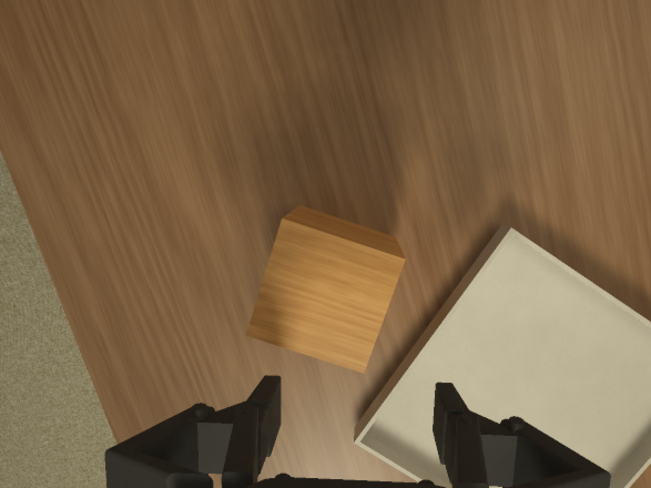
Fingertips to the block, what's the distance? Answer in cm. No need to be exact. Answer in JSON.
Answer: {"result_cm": 4}
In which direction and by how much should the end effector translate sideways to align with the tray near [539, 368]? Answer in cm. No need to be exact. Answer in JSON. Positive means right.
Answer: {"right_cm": 9}
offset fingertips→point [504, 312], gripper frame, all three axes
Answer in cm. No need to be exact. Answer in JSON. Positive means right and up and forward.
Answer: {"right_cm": 7, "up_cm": 2, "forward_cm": 5}
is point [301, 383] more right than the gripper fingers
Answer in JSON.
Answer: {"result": false}
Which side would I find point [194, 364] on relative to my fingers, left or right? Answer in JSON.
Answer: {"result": "left"}
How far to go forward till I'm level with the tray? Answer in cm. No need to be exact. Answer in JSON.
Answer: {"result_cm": 5}
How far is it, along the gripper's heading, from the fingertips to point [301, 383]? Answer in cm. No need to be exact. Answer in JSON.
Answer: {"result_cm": 5}
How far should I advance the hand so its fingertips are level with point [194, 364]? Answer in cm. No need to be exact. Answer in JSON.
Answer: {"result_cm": 5}
